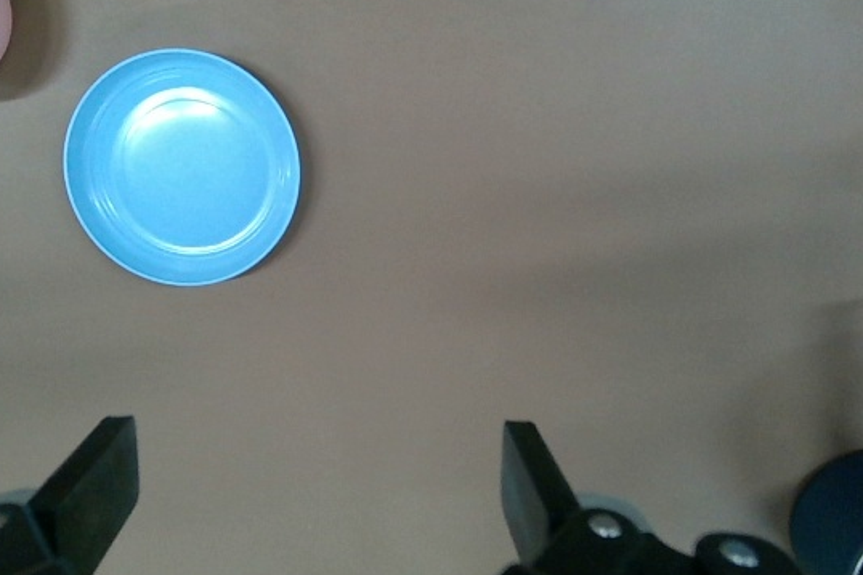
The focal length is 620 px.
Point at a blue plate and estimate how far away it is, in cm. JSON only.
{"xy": [182, 171], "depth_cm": 53.5}
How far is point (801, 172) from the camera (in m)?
0.528
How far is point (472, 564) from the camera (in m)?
0.599
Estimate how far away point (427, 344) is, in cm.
56.1
